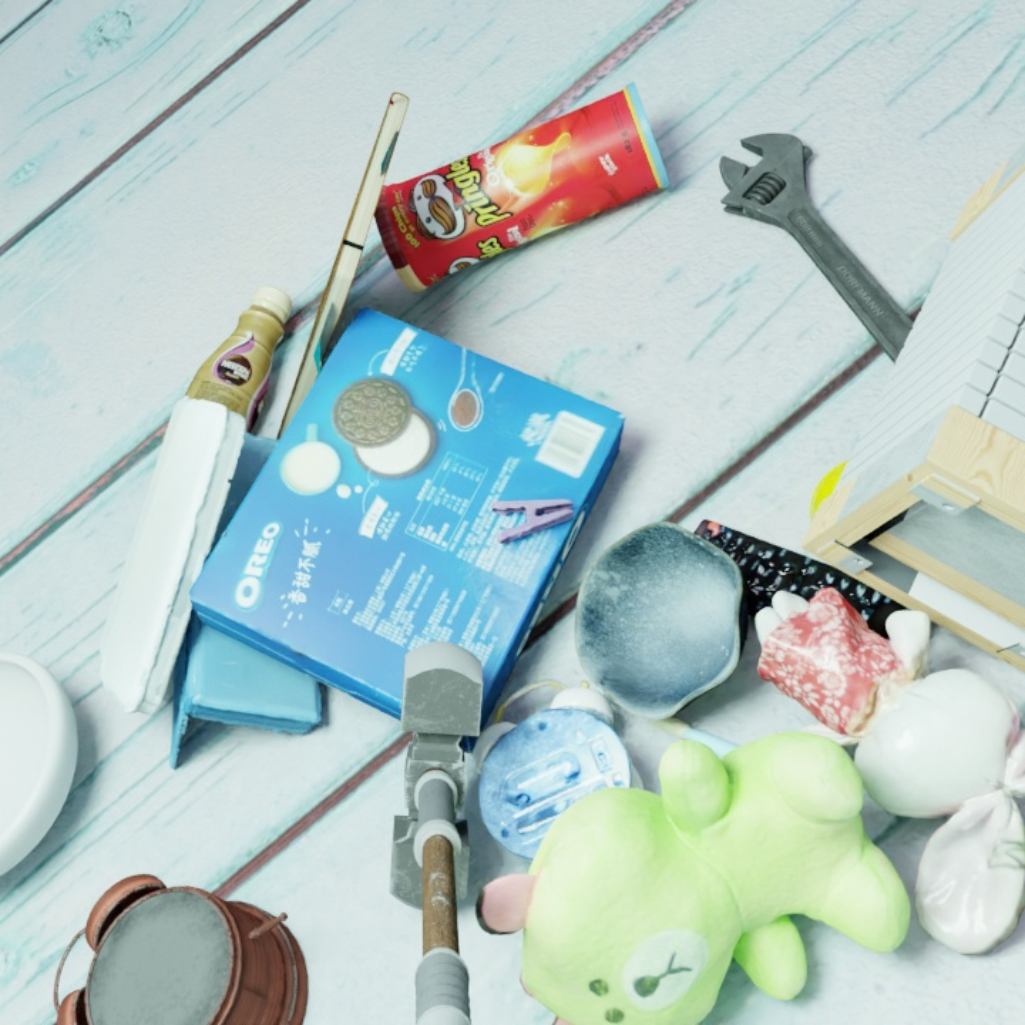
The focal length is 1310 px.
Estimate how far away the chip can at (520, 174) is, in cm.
99.9
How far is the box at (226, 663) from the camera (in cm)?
93.4
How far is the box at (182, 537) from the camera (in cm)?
89.7
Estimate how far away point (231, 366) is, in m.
1.015
